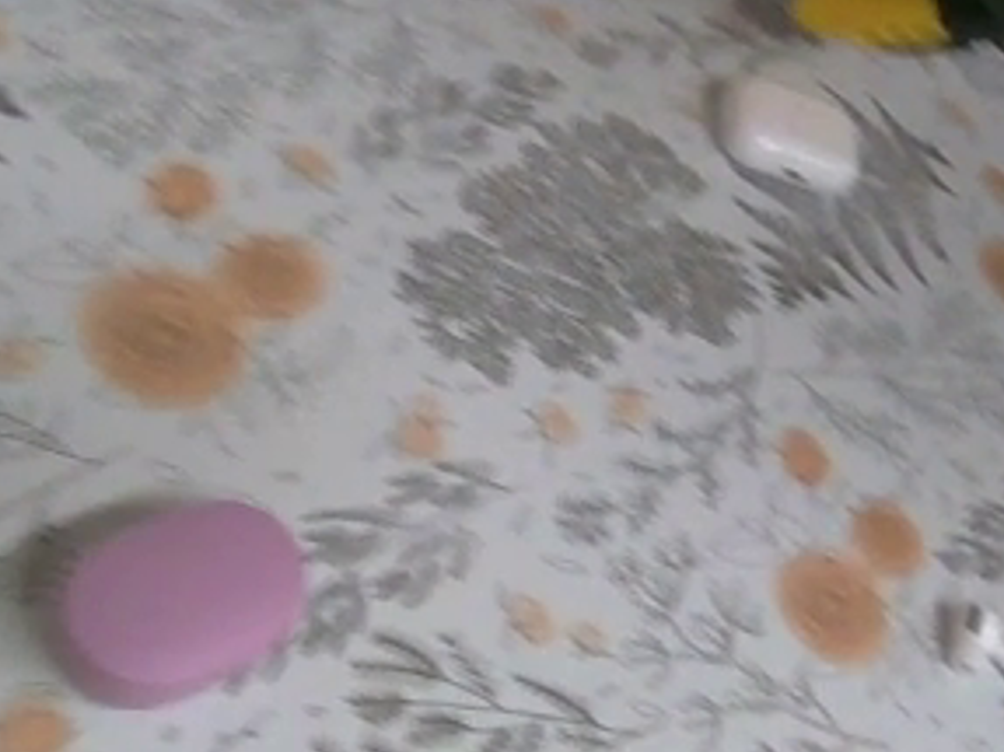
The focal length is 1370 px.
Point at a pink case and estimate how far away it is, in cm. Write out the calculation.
Pixel: (183, 603)
Edge pixels: (62, 659), (294, 543)
Apparent size = sqrt((294 - 62)^2 + (659 - 543)^2) = 259 px
Actual size ≈ 6.0 cm
Depth = focal length * actual size / apparent size = 1370 * 6.0 / 259 = 31.7 cm
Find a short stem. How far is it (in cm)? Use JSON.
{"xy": [984, 645], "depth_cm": 43.3}
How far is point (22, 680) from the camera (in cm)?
31.6
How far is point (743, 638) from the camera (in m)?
0.410
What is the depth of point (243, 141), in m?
0.439
